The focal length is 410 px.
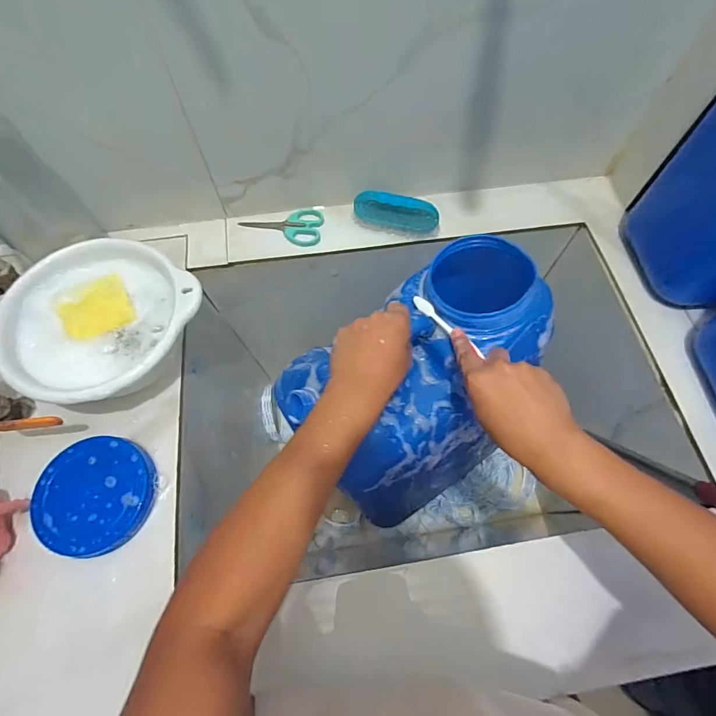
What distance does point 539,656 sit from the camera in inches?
15.58

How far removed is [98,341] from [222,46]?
344 mm

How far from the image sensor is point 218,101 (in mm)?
471

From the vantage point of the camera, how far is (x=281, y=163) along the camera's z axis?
548mm

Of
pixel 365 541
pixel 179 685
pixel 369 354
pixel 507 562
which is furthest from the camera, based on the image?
pixel 365 541

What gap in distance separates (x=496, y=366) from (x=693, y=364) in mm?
336

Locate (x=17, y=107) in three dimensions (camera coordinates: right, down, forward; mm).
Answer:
(-348, -256, 419)

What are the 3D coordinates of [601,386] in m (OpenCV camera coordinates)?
(0.357, 0.042, 0.602)

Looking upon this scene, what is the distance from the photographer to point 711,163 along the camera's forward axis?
1.446 ft

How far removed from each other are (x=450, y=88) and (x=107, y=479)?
689 mm

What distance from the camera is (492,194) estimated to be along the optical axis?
629 mm

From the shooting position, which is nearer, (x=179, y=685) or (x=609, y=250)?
(x=179, y=685)

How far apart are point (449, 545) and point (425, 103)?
766mm

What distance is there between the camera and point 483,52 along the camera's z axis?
0.46 metres

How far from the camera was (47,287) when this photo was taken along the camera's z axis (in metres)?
0.49

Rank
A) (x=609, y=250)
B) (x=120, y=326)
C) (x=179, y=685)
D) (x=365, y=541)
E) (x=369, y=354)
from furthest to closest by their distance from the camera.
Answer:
1. (x=365, y=541)
2. (x=609, y=250)
3. (x=120, y=326)
4. (x=369, y=354)
5. (x=179, y=685)

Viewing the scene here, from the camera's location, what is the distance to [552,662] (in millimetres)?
394

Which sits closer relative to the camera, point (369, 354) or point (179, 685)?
point (179, 685)

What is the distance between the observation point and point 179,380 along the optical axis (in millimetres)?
511

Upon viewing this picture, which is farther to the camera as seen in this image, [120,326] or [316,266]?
[316,266]

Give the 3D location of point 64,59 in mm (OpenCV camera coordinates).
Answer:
(-295, -300, 411)

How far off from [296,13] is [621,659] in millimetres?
707

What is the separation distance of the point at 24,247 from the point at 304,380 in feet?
1.34
